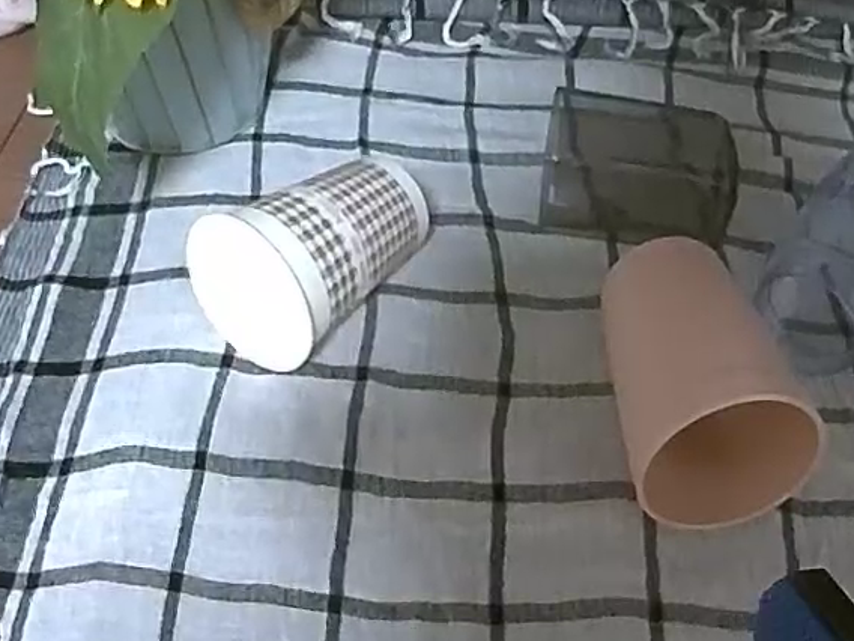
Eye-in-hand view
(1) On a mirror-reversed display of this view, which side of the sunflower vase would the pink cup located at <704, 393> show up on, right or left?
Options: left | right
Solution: left
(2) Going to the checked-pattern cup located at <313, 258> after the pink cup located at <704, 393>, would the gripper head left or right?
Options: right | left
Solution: left
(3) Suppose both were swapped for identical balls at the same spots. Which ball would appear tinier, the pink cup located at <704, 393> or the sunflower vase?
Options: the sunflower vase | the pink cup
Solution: the sunflower vase
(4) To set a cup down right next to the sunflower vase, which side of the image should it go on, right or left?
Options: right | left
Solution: left
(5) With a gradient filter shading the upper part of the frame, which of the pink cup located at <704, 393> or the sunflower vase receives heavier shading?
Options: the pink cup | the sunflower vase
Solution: the sunflower vase
